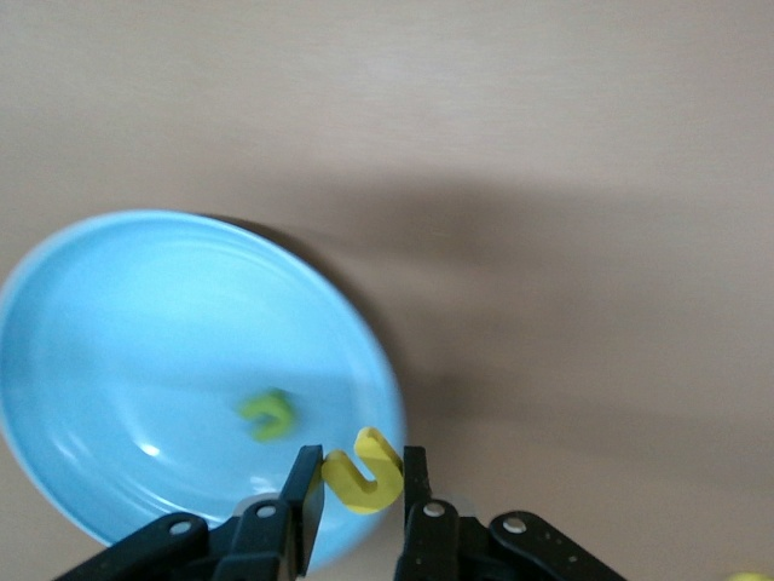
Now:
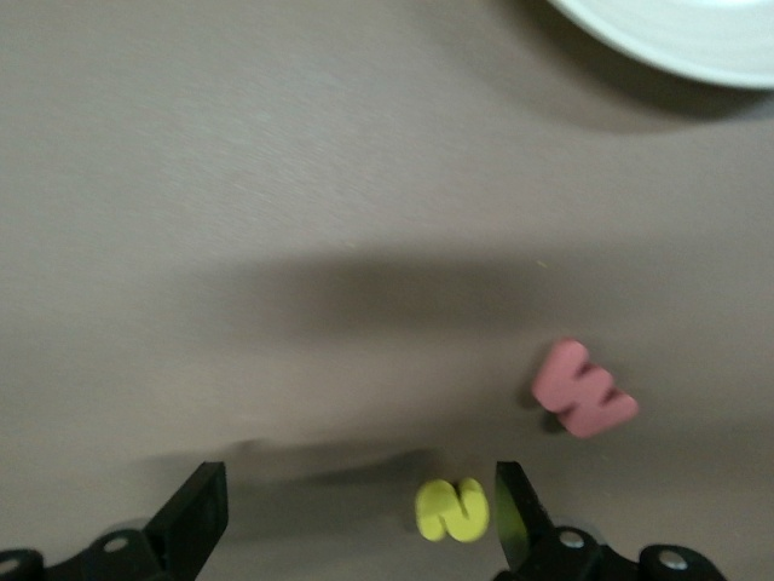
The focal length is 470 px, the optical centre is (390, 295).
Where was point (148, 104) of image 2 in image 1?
[697, 294]
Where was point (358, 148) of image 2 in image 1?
out of view
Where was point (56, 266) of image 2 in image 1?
[580, 372]
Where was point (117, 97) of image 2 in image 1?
[679, 283]
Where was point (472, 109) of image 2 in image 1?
out of view
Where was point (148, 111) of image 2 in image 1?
[694, 298]
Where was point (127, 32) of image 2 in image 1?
[710, 245]
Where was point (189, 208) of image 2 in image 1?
[687, 364]
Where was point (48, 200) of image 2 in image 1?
[598, 332]
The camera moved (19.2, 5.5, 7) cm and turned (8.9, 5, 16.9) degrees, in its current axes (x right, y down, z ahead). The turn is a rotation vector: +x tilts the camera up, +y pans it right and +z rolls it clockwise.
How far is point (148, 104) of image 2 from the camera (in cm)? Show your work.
In image 1: (697, 294)
Lens distortion: small
Corrected for the turn = (697, 294) rotated by (-8.9, -5, -16.9) degrees = (639, 285)
Disparity in x = 639 - 148 = 491 px
Pixels from centre = 639 - 390 = 249 px
Depth = (focal length * move right - pixels from centre * move ahead) / disparity = (470 * 19.2 - 249 * 7) / 491 = (9024 - 1743) / 491 = 7281 / 491 = 14.8 cm
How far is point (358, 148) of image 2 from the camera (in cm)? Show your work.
In image 1: out of view, so can't triangulate
Depth by eye ≈ 15.2 cm
